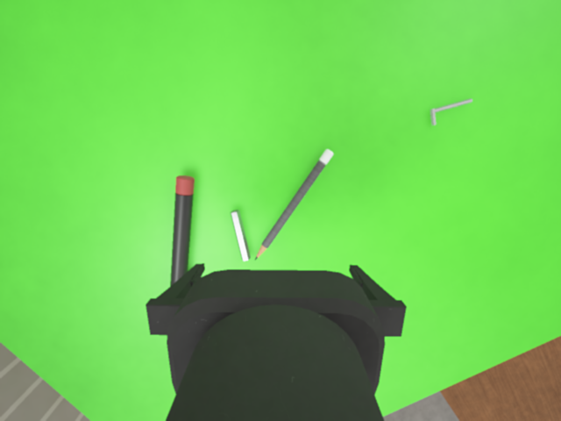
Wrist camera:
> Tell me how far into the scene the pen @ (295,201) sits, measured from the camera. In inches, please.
Around 8.4 in.
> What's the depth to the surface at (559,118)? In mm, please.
Around 208 mm.
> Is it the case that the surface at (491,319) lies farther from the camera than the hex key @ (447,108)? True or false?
True.
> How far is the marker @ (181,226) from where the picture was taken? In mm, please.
Around 208 mm.
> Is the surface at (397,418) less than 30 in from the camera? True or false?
False.
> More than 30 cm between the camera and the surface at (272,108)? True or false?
False.
